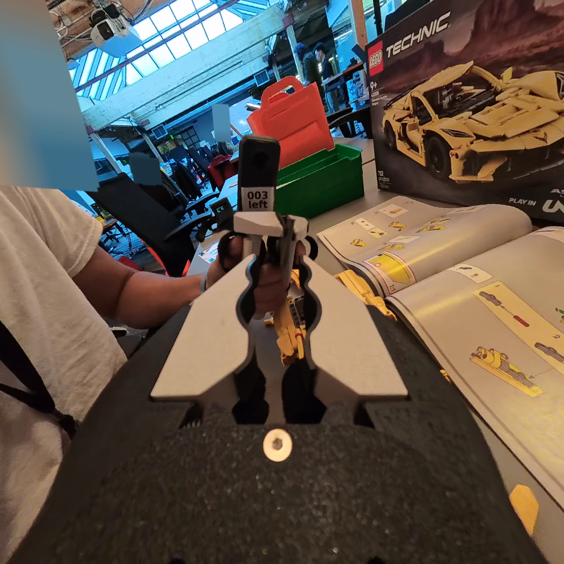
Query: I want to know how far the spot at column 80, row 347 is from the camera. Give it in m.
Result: 0.301 meters
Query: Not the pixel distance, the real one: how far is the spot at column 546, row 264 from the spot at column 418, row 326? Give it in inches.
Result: 5.3 inches
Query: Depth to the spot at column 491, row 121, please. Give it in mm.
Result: 298 millimeters
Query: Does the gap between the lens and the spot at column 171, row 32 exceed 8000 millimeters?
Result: no
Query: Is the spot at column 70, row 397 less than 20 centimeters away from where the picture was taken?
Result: no
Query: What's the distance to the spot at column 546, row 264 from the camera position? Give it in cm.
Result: 22.5 centimeters
